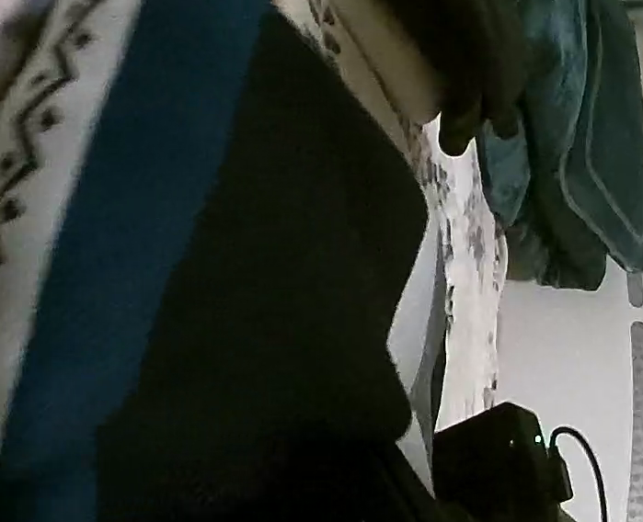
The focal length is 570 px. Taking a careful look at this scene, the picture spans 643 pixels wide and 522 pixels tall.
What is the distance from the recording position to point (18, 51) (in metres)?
0.090

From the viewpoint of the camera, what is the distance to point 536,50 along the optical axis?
0.673 metres

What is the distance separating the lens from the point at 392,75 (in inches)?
13.48

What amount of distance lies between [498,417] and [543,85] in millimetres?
570

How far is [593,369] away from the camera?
3.390 ft

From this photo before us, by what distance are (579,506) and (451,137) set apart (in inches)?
33.64

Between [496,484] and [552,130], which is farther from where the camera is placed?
[552,130]

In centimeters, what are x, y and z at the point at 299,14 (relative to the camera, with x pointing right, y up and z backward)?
(-0.5, 10.7, -22.9)

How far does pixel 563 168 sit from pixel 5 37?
820mm

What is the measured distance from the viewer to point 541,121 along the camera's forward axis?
739mm

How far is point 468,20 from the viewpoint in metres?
0.287

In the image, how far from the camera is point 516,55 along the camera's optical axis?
1.173ft

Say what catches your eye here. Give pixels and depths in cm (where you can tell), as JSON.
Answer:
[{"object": "teal garment", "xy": [562, 62], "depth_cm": 70.9}, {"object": "small dark garment", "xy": [231, 319]}]

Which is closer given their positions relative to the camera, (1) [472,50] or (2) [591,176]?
(1) [472,50]

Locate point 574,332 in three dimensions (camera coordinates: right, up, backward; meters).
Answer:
(0.532, -0.136, -1.078)

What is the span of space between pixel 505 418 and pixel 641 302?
99.2 centimetres

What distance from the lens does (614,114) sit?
0.851 meters
